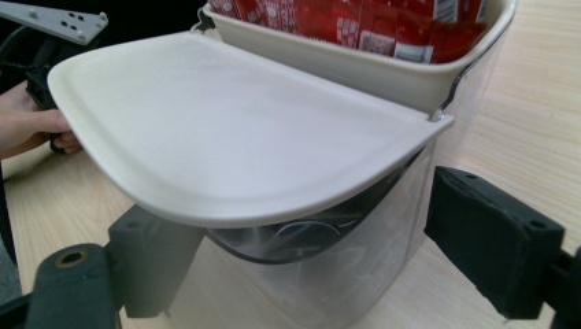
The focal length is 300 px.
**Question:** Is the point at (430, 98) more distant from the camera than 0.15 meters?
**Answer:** no

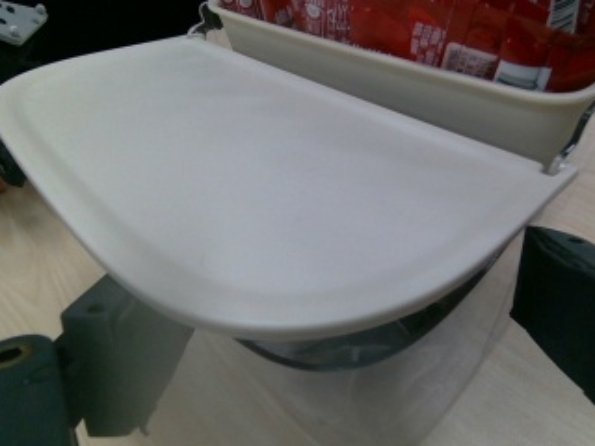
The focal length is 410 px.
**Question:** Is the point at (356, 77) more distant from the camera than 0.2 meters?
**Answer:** no

